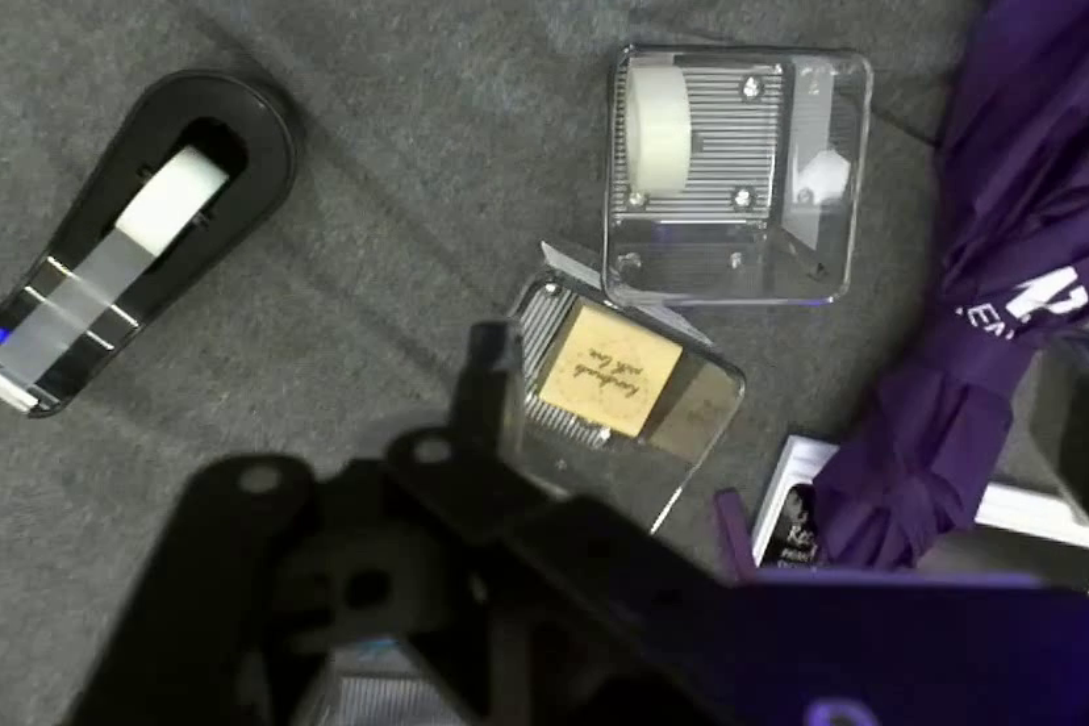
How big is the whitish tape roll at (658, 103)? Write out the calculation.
Physical size ≈ 5.2 cm
Edge pixels: (657, 66), (657, 195)
Size in the image = 195 − 66 = 129 px
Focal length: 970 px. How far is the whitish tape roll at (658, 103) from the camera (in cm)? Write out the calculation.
Depth = focal length × physical size ÷ size in the image = 970 × 5.2 ÷ 129 = 39.1 cm
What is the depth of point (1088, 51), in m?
0.360
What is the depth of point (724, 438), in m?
0.485
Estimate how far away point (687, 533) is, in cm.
49.8
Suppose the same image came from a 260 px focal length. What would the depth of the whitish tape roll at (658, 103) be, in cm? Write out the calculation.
Depth = focal length × physical size ÷ size in the image = 260 × 5.2 ÷ 129 = 10.5 cm
